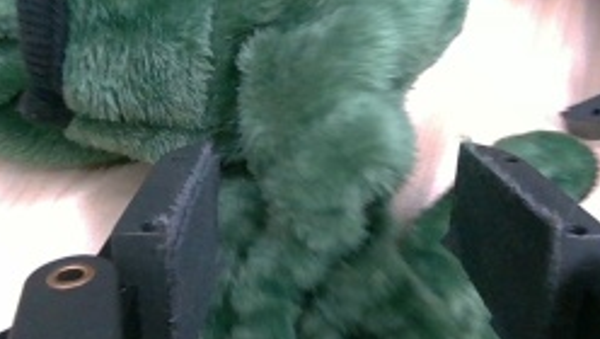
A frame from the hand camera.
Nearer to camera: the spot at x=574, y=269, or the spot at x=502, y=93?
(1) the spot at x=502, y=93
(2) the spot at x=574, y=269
2
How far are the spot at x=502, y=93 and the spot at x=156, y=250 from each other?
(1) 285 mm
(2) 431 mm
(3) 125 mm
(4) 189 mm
4
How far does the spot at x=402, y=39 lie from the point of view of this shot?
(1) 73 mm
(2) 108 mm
2
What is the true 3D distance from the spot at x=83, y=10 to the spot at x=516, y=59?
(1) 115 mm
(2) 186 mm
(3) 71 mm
2
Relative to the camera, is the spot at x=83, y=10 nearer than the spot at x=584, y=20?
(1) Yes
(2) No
1
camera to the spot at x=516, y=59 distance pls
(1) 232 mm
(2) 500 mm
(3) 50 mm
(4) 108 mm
1
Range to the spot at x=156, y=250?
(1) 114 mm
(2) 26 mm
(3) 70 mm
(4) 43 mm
3
